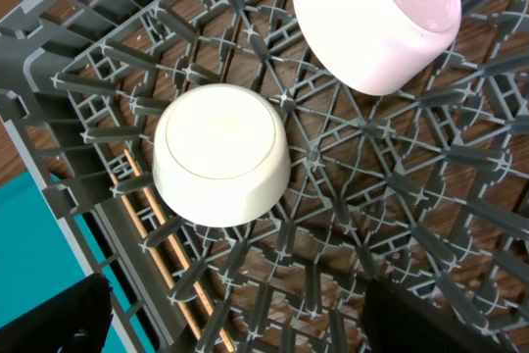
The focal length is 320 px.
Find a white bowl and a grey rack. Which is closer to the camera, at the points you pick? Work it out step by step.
White bowl: pixel (220, 168), depth ≈ 22.2 cm
Grey rack: pixel (85, 84), depth ≈ 29.3 cm
Compare the depths: 22.2 < 29.3
Answer: white bowl
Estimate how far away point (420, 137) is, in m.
0.283
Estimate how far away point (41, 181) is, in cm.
27.1
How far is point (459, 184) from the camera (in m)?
0.287
